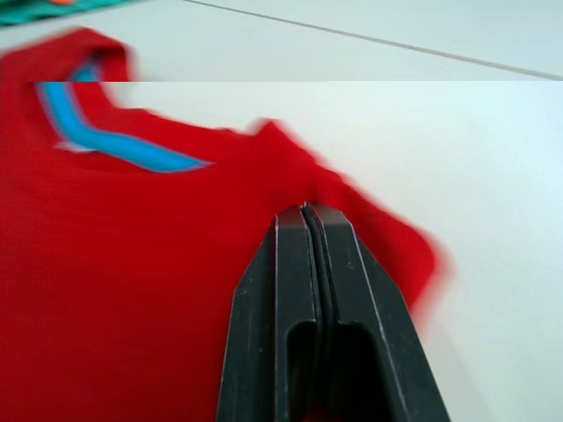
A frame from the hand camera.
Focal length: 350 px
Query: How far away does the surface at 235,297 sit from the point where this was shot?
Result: 6.3 cm
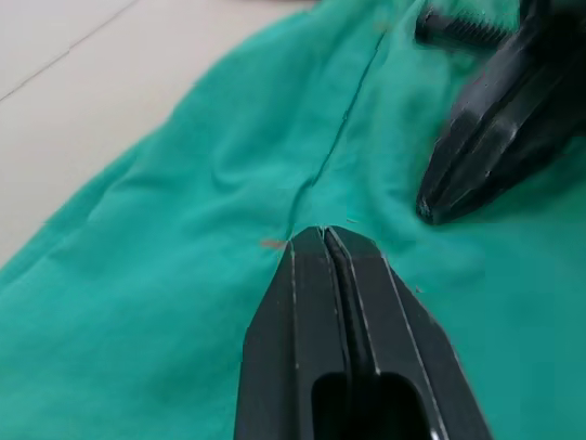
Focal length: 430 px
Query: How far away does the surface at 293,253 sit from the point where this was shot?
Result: 7.9 cm
